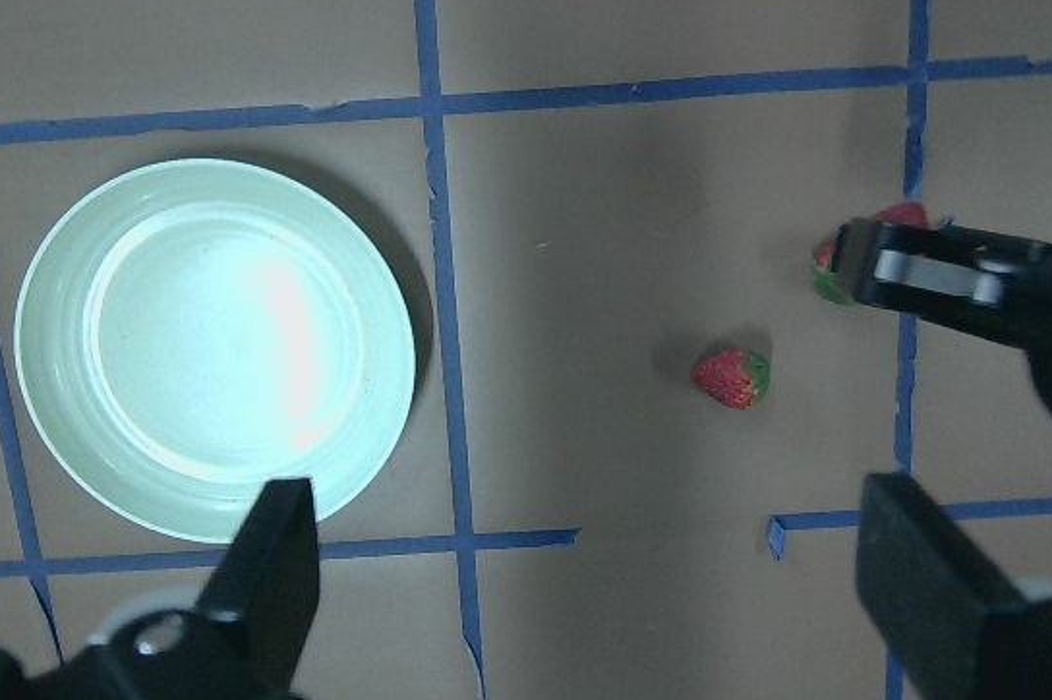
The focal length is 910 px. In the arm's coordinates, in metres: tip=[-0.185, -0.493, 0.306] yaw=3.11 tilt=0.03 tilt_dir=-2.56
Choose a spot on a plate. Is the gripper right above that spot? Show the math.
Plate: at (215, 339)
Spot straight below the gripper: (543, 244)
Gap right in the picture ≈ -0.170 m
Gap up in the picture ≈ -0.045 m
Picture right, in the arm's axes = (cos(yaw), sin(yaw)) = (cos(3.11), sin(3.11)) = (-1.000, 0.032)
Picture up, in the arm's axes = (-sin(yaw), cos(yaw)) = (-0.032, -1.000)
Move = gap right × picture right + gap up × picture up = -0.170 × (-1.000, 0.032) + (-0.045) × (-0.032, -1.000) = (0.171, 0.040) m
Target = tip + move = (-0.185, -0.493) + (0.171, 0.040) = (-0.014, -0.453) m
Distance to move = √(0.171² + 0.040²) = 0.176 m
Lined up (within 0.02 m)? 0.176 ≥ 0.02, so no
